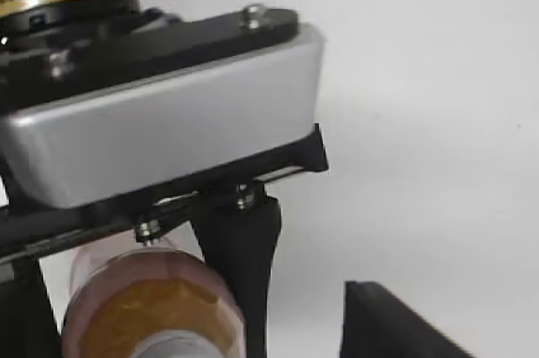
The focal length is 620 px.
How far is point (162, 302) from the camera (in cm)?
19.1
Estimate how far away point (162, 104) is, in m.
0.13
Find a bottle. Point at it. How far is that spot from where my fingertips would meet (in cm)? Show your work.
Where the fingertips would meet: pixel (188, 332), depth: about 12.1 cm
Bottle: pixel (154, 344), depth: about 16.4 cm
Ahead = object depth - fingertip depth = 16.4 - 12.1 = 4.3 cm
Right of the fingertips: about -0.9 cm
Down from the fingertips: about 1.2 cm
Total distance = sqrt(ahead^2 + right^2 + down^2) = sqrt(4.3^2 + (-0.9)^2 + 1.2^2) = 4.6 cm
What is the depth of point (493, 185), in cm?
39.4
